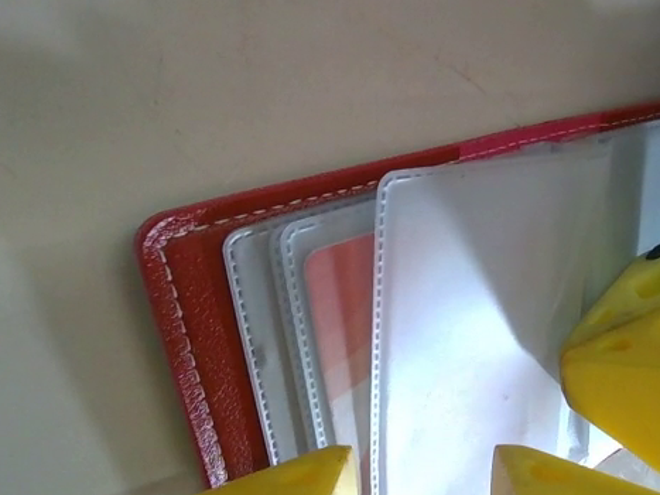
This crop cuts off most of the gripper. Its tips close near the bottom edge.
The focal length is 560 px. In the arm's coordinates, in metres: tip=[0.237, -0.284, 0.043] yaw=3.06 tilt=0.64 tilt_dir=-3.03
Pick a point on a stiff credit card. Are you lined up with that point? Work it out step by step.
Stiff credit card: pixel (341, 311)
Going straight down, the gripper lands at: (364, 419)
Error right in the picture ~ -0.004 m
Error up in the picture ~ 0.024 m
Picture right, in the arm's axes = (cos(yaw), sin(yaw)) = (cos(3.06), sin(3.06)) = (-0.997, 0.082)
Picture up, in the arm's axes = (-sin(yaw), cos(yaw)) = (-0.082, -0.997)
Move = error right * picture right + error up * picture up = -0.004 * (-0.997, 0.082) + 0.024 * (-0.082, -0.997) = (0.002, -0.024) m
Target = tip + move = (0.237, -0.284) + (0.002, -0.024) = (0.239, -0.308) m
Distance to move = sqrt(0.002**2 + (-0.024)**2) = 0.024 m
Lined up (within 0.02 m)? 0.024 >= 0.02, so no
